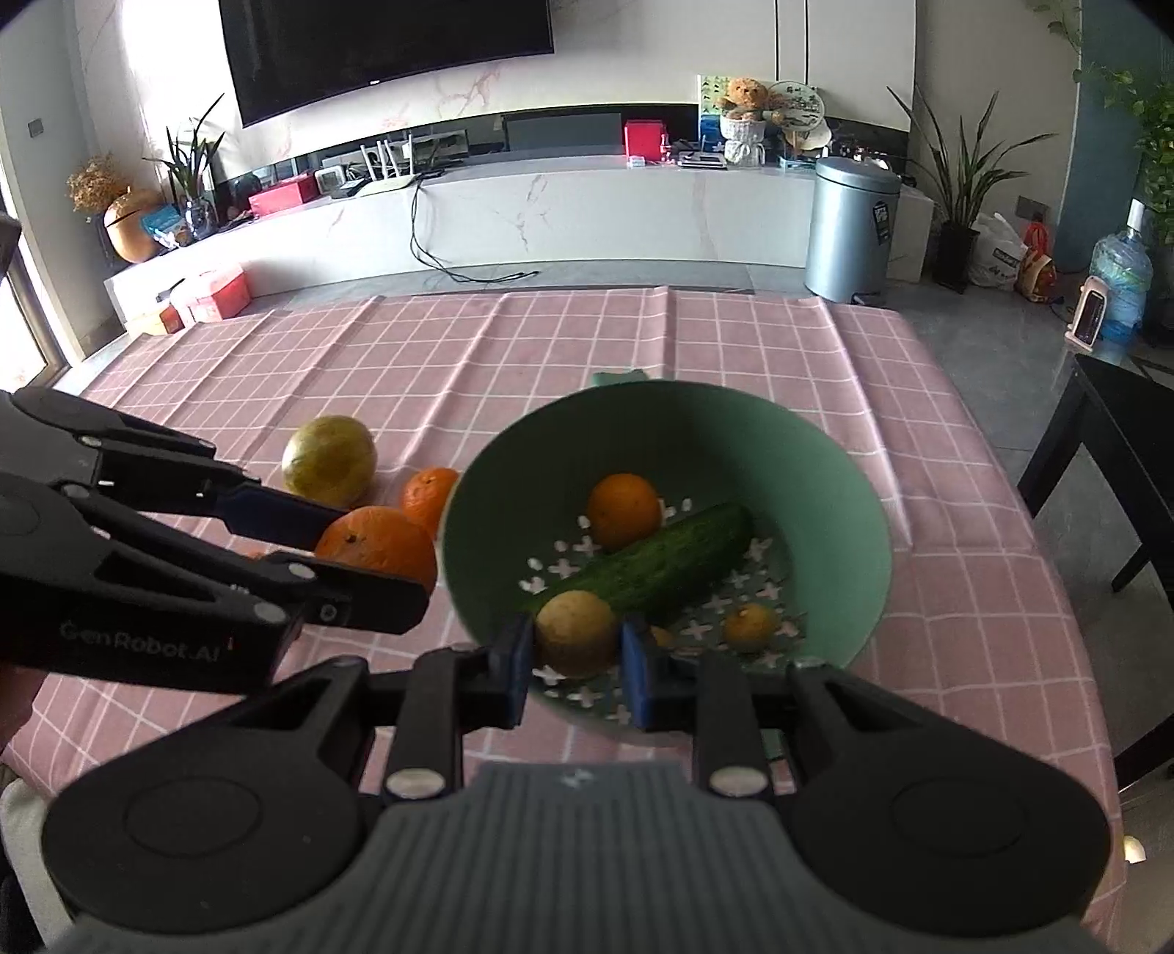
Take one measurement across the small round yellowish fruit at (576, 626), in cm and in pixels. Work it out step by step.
True span ~ 2.4 cm
Edges: (576, 590), (576, 678)
Span in the image = 678 - 590 = 88 px
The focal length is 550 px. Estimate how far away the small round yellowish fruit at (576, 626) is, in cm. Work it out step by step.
Distance = focal length * true span / span in the image = 550 * 2.4 / 88 = 15.0 cm
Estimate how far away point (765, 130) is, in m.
1.41
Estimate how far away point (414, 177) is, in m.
1.60
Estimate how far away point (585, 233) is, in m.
1.60
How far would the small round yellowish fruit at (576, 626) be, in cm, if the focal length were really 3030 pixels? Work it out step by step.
Distance = focal length * true span / span in the image = 3030 * 2.4 / 88 = 82.6 cm
